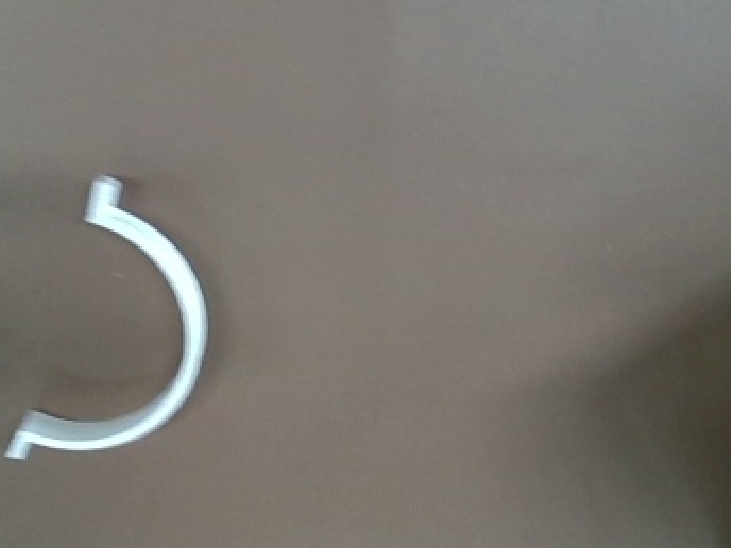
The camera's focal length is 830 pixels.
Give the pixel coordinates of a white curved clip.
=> (196, 326)
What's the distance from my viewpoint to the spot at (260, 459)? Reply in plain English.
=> The spot at (260, 459) sits about 551 mm away.
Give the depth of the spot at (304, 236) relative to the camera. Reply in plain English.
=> Roughly 511 mm from the viewpoint.
